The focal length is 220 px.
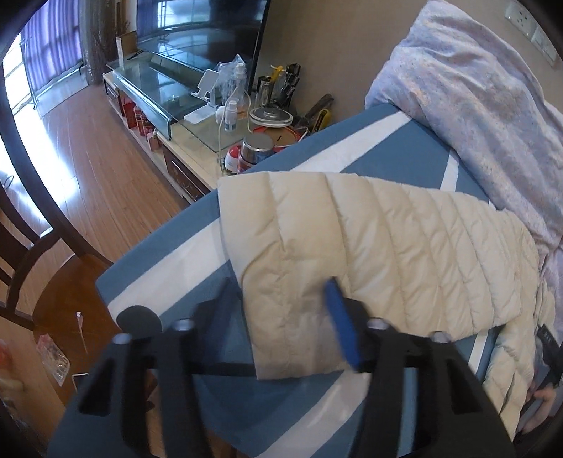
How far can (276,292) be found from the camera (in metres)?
0.130

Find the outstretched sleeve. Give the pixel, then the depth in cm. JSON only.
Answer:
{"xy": [353, 254], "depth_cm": 15.0}

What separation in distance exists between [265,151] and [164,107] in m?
0.516

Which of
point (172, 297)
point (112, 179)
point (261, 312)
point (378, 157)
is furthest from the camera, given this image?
point (112, 179)

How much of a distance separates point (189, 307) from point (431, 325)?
0.625 feet

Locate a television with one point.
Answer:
[197, 29]

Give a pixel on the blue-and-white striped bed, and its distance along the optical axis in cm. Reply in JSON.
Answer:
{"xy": [400, 154], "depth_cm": 27.9}

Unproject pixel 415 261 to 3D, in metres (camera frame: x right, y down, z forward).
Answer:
(0.111, 0.027, 0.156)

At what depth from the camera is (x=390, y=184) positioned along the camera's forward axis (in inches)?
7.58

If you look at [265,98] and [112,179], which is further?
[112,179]

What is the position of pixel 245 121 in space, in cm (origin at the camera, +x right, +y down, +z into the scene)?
(-12.7, -37.3, 69.6)

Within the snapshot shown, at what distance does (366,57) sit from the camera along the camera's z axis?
18.02 inches

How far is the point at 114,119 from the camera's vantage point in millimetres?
1323

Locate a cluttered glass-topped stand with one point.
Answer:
[164,93]

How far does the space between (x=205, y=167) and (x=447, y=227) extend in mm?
635

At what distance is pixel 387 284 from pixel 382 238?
0.036 metres

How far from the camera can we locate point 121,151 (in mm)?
1179

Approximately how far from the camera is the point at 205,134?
66.4 cm

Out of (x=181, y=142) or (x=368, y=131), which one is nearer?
(x=368, y=131)

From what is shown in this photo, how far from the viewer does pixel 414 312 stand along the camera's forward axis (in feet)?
0.454

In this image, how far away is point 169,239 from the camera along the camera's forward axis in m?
0.168
